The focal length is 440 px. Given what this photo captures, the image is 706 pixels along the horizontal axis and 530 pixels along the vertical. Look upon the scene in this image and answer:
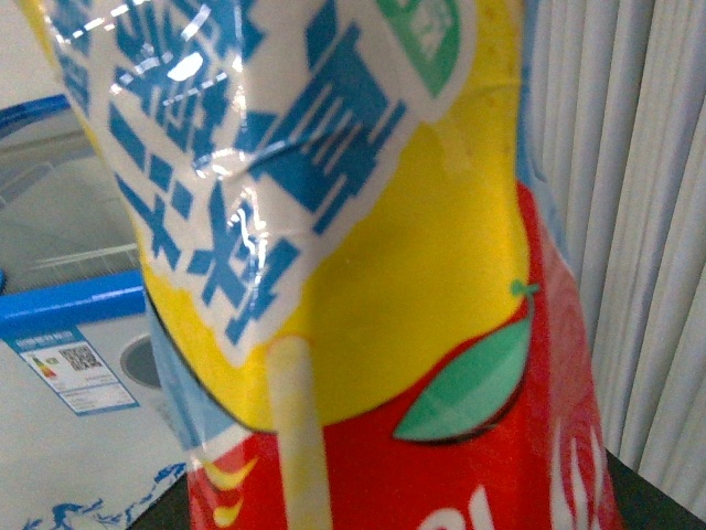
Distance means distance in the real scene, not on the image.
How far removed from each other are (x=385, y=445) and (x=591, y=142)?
0.49 meters

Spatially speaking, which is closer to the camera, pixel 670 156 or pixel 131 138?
pixel 131 138

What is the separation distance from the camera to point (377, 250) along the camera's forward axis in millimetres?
62

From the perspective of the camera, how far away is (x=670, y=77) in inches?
13.25

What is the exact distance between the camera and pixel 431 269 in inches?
2.50

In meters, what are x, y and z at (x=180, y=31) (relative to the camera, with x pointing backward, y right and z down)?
(-0.057, -0.023, -0.031)

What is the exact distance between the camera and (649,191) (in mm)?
389

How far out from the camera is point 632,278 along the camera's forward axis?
17.38 inches

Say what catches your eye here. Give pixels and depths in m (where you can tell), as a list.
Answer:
- fridge [66,310]
- drink [364,277]: 0.062 m

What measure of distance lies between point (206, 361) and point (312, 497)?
0.080 ft

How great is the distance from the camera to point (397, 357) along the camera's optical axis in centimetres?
6.3

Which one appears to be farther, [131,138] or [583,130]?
[583,130]

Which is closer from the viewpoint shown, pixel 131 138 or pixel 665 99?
pixel 131 138

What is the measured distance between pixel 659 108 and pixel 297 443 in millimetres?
421

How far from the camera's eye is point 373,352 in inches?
2.44

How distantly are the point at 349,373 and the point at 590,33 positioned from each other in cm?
47.0

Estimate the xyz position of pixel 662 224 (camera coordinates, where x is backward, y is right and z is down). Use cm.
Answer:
(-38.4, 27.3, -4.0)

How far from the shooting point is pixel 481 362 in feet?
0.21
